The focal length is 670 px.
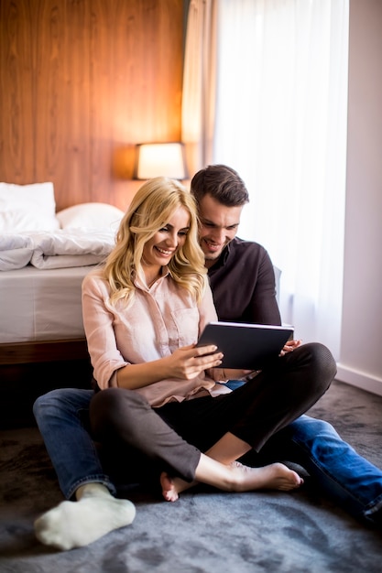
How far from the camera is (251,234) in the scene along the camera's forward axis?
146 inches

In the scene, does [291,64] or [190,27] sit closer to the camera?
[291,64]

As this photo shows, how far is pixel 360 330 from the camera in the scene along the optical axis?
2.88 metres

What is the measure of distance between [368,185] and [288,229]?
25.5 inches

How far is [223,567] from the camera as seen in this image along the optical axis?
4.44ft

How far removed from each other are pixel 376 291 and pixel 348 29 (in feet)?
3.67

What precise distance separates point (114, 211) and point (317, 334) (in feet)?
4.85

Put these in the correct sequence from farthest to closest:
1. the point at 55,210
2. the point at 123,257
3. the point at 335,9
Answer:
the point at 55,210 > the point at 335,9 > the point at 123,257

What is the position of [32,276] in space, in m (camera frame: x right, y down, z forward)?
(-0.52, -0.03, 2.21)

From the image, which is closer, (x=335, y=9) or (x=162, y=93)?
(x=335, y=9)

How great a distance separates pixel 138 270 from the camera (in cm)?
176

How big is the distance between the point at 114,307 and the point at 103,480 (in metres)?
0.43

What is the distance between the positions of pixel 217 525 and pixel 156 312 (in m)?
0.55

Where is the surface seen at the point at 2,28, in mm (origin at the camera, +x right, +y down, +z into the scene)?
(-1119, -1530, 3990)

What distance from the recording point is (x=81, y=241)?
7.84ft

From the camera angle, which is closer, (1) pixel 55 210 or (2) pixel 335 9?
(2) pixel 335 9

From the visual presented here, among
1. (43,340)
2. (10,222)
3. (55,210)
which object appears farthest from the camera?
(55,210)

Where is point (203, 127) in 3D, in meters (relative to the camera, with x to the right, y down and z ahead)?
(0.08, -0.99, 4.20)

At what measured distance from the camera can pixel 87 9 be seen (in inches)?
164

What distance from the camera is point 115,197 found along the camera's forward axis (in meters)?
4.38

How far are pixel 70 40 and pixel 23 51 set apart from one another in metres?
0.31

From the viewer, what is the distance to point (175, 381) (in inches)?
68.8

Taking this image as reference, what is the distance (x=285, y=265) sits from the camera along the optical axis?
11.2 feet
